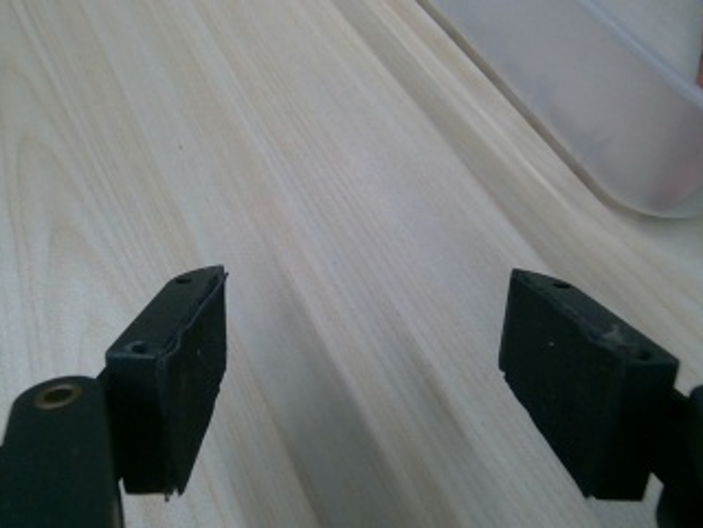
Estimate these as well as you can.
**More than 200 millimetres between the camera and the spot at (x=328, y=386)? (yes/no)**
No

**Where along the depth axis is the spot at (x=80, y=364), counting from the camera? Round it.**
I'd estimate 13 centimetres.

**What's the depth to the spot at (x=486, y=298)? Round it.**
Estimated at 14 centimetres.

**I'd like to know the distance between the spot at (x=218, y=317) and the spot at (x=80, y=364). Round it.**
Around 7 centimetres.

